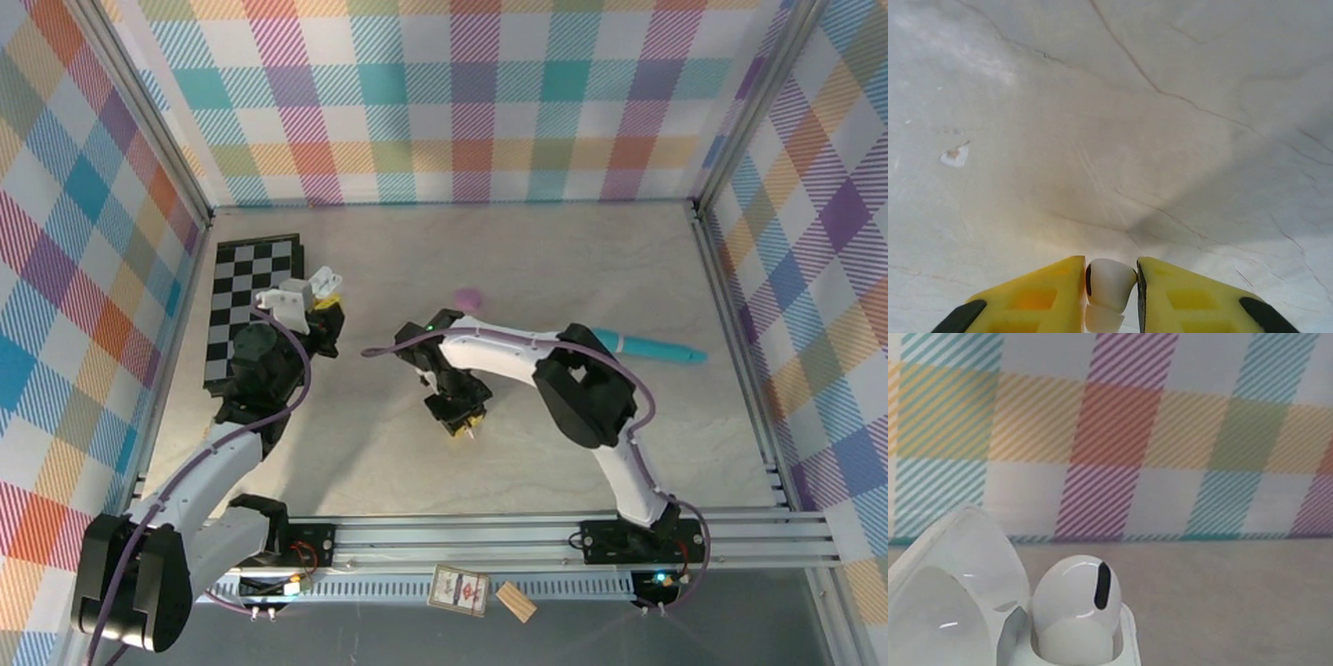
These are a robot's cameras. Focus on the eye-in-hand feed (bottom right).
Looking through the camera, point (1250, 486) is about twenty-eight inches away.
Looking through the camera, point (1086, 395) is about twenty-two inches away.
Looking through the camera, point (1319, 650) is about twenty-one inches away.
